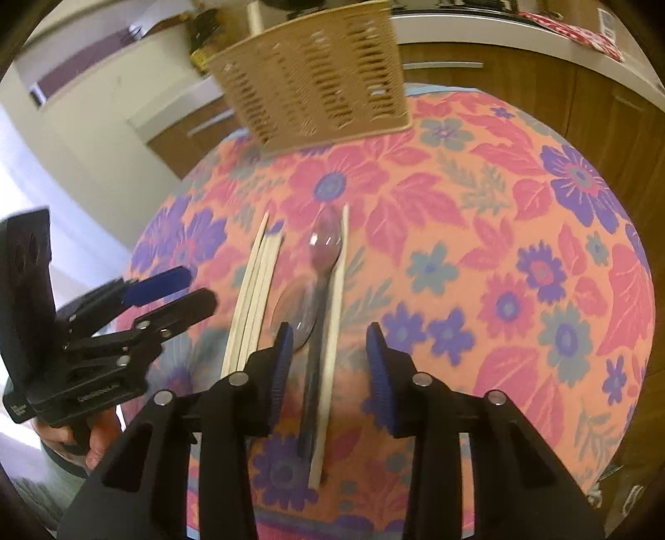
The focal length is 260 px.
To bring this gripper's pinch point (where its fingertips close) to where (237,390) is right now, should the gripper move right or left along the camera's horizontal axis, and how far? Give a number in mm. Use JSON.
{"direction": "left", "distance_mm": 31}

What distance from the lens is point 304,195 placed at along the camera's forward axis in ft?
0.735

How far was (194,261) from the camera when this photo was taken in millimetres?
230

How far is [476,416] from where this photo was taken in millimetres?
64

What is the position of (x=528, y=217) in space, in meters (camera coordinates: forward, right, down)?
(0.147, 0.148, -0.040)

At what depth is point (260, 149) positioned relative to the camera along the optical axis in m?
0.276

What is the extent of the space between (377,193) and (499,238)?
10.2cm

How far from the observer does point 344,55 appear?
0.544 feet

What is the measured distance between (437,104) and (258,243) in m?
0.266

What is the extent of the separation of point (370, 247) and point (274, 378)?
0.118 m

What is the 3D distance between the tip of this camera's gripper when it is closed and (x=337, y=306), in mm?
36

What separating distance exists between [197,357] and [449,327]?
184mm

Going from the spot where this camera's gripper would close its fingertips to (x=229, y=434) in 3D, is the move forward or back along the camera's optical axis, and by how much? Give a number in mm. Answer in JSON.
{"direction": "back", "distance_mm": 76}

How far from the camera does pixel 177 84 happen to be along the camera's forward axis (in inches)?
20.53

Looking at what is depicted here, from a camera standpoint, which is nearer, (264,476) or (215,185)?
(264,476)

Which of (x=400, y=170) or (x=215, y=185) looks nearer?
(x=400, y=170)

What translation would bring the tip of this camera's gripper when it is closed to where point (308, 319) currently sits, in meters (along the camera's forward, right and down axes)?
(0.034, -0.016, -0.004)

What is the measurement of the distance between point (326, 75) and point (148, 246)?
0.987ft

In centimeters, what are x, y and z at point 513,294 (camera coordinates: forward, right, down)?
(12.9, 11.3, 1.5)

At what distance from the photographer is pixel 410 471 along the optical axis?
0.330 feet

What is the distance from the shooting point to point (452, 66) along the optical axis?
11.39 inches

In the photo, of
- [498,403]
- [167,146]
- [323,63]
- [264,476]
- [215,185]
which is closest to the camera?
[498,403]

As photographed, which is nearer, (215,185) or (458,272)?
(458,272)

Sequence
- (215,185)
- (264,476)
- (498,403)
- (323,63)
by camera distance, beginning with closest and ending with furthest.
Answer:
(498,403), (264,476), (323,63), (215,185)

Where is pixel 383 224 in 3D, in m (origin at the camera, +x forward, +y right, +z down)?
(0.183, 0.038, -0.034)

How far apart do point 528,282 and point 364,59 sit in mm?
222

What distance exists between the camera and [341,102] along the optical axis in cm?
21.2
